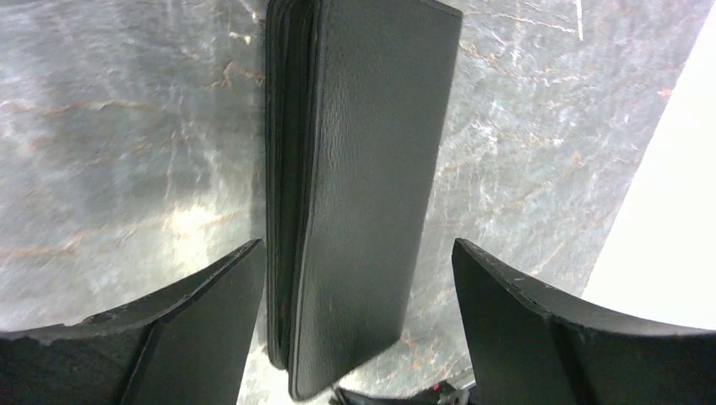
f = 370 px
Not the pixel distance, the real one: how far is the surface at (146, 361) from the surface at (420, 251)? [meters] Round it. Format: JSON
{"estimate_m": 0.24}
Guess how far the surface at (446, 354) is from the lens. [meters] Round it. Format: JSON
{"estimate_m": 0.39}
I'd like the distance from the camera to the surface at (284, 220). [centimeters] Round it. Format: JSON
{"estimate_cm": 18}
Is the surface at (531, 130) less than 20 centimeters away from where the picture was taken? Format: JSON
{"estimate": false}
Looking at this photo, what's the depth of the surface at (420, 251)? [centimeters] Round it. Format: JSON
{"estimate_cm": 29}
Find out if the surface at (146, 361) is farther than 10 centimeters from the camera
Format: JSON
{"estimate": false}
